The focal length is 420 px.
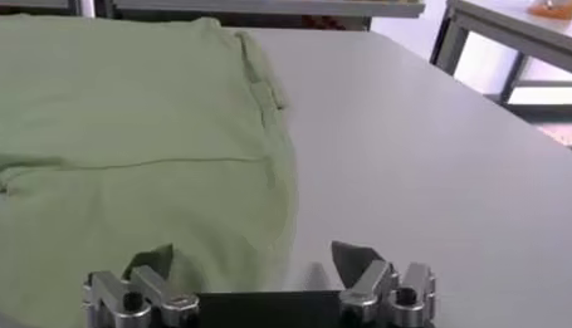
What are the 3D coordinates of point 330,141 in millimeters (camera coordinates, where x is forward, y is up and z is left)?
(365, 19, -37)

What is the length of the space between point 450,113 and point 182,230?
32.6cm

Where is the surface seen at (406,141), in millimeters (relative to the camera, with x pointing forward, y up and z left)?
(385, 20, -107)

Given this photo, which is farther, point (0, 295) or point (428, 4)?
point (428, 4)

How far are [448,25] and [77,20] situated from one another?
100.5 cm

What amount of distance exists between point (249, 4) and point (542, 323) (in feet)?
3.409

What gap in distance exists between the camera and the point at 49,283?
0.636 ft

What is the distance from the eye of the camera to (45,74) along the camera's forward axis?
39.2 centimetres

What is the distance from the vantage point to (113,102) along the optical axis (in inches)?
14.40

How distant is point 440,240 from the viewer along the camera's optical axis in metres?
0.277

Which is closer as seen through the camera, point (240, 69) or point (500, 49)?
point (240, 69)

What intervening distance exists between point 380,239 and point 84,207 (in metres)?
0.185

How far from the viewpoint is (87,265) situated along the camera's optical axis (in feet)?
0.676

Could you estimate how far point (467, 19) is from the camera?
42.68 inches

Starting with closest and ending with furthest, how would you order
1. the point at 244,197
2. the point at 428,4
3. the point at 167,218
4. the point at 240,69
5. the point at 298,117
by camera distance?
the point at 167,218 → the point at 244,197 → the point at 298,117 → the point at 240,69 → the point at 428,4

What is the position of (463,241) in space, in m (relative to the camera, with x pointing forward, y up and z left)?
(0.279, -0.050, -0.113)

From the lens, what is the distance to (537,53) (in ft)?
3.018

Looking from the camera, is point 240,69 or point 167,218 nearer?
point 167,218

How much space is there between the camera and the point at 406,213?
29.6cm

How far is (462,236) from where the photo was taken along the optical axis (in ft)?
0.932

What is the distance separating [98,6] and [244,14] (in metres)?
0.498

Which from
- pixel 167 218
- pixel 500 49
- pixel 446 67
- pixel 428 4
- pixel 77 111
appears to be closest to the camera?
pixel 167 218

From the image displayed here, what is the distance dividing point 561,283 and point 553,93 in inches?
108.48
